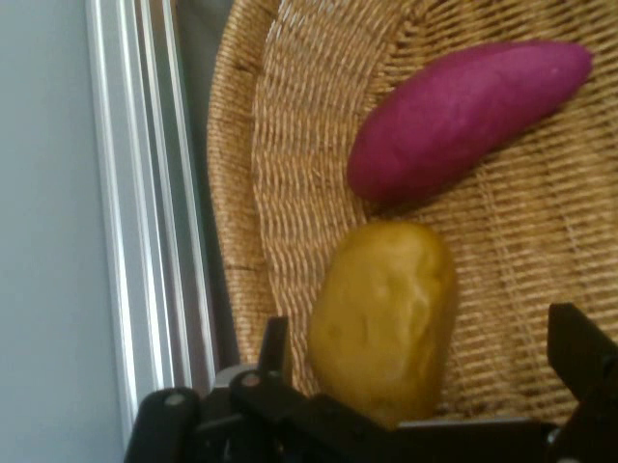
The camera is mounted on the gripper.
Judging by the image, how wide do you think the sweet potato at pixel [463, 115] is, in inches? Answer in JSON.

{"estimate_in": 1.8}

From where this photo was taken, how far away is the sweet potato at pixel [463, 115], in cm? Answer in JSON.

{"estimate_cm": 24.1}

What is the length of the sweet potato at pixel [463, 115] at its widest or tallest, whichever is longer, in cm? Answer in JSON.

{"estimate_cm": 10.5}

